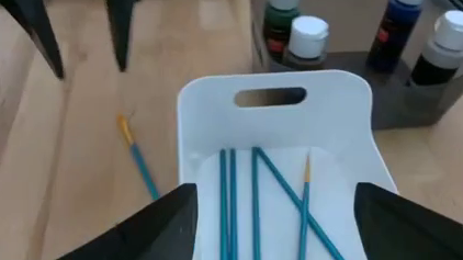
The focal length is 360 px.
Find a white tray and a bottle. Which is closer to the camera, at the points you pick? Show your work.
White tray: pixel (320, 126), depth ≈ 29.8 cm
Bottle: pixel (404, 9), depth ≈ 34.3 cm
Depths: 29.8 < 34.3
Answer: white tray
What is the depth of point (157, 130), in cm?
33.0
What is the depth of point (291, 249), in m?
0.26
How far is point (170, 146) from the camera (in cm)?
31.7
